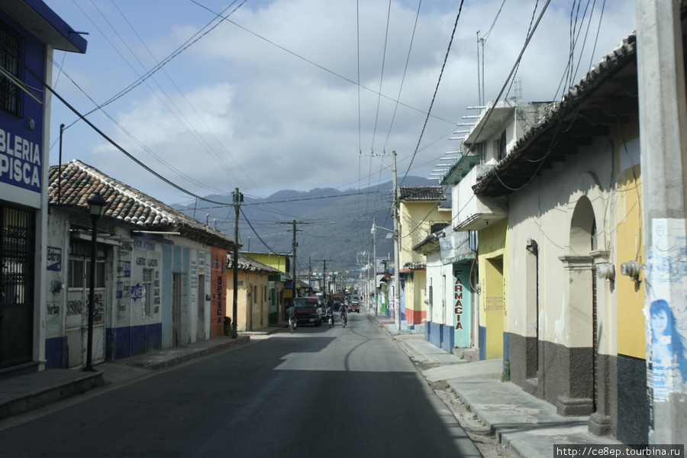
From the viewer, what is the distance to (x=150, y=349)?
2062 cm

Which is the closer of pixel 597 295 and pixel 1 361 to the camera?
pixel 597 295

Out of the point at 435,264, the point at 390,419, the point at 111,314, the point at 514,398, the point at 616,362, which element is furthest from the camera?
the point at 435,264

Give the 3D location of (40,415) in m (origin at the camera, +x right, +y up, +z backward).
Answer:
(-4.67, -2.88, -9.75)

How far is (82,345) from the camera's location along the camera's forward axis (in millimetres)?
15820

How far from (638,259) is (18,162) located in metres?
11.3

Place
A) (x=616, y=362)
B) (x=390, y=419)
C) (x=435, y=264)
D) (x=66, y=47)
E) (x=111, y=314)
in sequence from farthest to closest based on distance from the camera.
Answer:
(x=435, y=264)
(x=111, y=314)
(x=66, y=47)
(x=390, y=419)
(x=616, y=362)

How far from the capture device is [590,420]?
8.55 m

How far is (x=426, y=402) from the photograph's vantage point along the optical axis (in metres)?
11.6

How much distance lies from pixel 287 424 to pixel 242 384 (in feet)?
15.1

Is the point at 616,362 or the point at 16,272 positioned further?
the point at 16,272

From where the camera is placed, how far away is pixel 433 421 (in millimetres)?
9672

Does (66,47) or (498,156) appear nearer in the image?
(66,47)

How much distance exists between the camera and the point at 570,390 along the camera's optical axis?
971cm

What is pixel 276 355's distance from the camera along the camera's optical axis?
2105 centimetres

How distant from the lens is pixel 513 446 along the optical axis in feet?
26.3

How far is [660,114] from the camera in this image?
4613mm

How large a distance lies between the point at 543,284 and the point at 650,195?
7.08 m

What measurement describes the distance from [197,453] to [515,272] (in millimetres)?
8503

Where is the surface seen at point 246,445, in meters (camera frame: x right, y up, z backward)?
(-1.18, -2.64, -7.71)

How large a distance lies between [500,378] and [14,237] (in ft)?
35.6

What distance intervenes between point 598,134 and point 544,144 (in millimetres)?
1119

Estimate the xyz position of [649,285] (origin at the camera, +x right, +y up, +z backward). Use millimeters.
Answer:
(2293, -420, -4723)
